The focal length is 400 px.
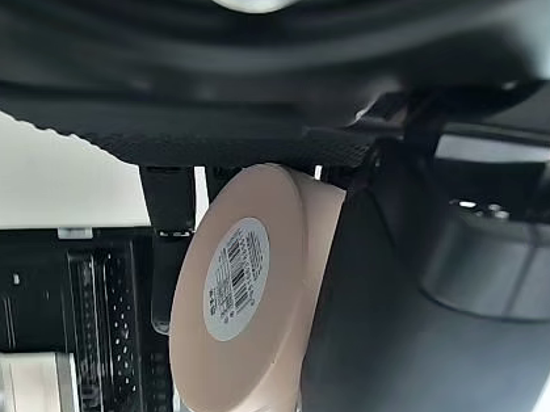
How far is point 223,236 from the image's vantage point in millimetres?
113

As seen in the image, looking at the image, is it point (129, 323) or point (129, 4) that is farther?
point (129, 323)

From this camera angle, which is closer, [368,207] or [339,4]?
[339,4]

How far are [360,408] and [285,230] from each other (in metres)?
0.040

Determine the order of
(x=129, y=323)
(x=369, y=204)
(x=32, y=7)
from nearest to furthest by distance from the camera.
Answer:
(x=32, y=7) → (x=369, y=204) → (x=129, y=323)

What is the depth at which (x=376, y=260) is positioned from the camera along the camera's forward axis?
2.57 inches

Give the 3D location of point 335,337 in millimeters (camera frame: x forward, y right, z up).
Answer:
(71, 11, -24)

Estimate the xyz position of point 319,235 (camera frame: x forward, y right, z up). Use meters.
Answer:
(0.085, 0.010, -0.006)

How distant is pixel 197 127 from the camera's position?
0.069 meters

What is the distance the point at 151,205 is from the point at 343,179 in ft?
0.236

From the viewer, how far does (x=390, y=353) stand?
63 mm

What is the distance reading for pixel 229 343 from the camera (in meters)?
0.097

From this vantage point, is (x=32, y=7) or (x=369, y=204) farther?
(x=369, y=204)

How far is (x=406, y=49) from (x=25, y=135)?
754 mm

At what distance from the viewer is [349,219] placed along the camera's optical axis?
0.072 meters

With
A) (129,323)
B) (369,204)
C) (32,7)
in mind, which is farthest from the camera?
(129,323)

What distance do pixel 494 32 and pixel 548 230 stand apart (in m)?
0.026

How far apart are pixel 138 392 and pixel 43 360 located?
30.8cm

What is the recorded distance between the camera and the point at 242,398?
0.085m

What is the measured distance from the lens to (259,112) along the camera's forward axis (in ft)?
0.207

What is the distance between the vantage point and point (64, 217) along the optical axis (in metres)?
0.681

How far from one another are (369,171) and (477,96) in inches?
0.77

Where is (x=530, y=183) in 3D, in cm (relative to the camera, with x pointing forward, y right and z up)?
(6.3, 4.0, 0.3)
